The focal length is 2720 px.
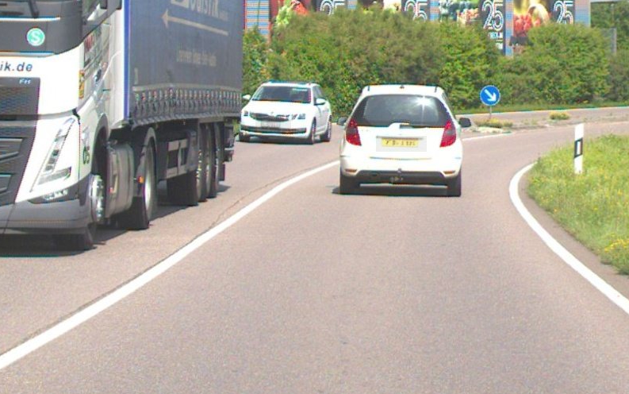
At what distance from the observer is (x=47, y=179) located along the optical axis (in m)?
24.0

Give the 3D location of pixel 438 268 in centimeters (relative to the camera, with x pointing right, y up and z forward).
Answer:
(103, -59, 2262)

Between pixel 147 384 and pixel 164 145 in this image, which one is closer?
pixel 147 384

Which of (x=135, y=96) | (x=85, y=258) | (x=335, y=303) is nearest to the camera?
(x=335, y=303)

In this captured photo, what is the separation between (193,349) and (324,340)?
106 cm

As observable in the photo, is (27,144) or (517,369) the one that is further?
(27,144)

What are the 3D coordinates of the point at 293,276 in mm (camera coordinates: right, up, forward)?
(-170, -627, 21586)

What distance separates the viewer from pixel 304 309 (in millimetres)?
18644

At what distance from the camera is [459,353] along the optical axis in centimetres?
1559

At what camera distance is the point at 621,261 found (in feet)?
77.6

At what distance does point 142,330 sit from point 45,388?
3.26 metres

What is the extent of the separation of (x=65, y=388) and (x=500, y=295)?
6747 millimetres

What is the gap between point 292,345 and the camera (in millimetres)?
16018

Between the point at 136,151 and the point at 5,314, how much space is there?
25.6 ft

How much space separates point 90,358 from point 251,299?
14.2ft

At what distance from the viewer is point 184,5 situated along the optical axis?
29111 millimetres

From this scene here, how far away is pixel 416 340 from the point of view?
16441mm

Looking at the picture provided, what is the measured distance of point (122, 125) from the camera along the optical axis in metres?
24.5

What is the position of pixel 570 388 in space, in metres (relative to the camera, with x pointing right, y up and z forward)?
(1.30, -0.96, 13.80)

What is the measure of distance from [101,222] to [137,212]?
181 cm

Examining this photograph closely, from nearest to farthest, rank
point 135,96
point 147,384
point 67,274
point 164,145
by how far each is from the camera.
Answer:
1. point 147,384
2. point 67,274
3. point 135,96
4. point 164,145

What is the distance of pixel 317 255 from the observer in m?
24.3

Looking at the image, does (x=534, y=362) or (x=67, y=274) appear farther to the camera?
(x=67, y=274)
